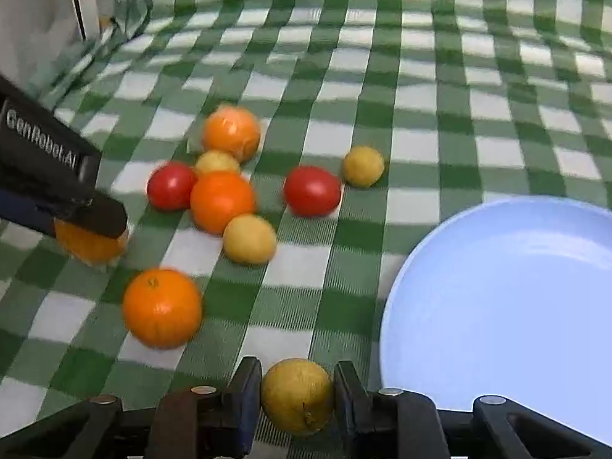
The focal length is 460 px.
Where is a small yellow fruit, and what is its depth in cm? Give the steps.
Pixel: (248, 237)
Endpoints: (223, 239), (276, 239)
Size in pixels = 276 − 223 = 53 px
Physical size ≈ 2.9 cm
Depth = focal length × physical size ÷ size in pixels = 460 × 2.9 ÷ 53 = 25.2 cm
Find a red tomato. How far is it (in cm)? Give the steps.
Pixel: (310, 189)
Endpoints: (283, 191), (340, 191)
Size in pixels = 340 − 283 = 57 px
Physical size ≈ 3.4 cm
Depth = focal length × physical size ÷ size in pixels = 460 × 3.4 ÷ 57 = 27.4 cm
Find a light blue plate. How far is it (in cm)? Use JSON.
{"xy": [550, 304], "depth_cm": 21.4}
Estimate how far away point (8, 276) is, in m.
0.245
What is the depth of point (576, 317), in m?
0.208
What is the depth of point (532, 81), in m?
0.361
